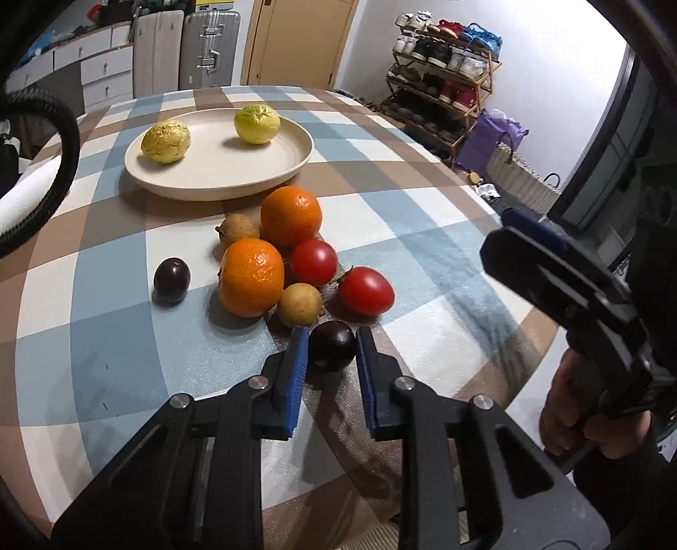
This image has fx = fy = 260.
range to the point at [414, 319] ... 19 cm.
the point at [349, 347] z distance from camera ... 12 cm.
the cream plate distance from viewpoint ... 19 cm.
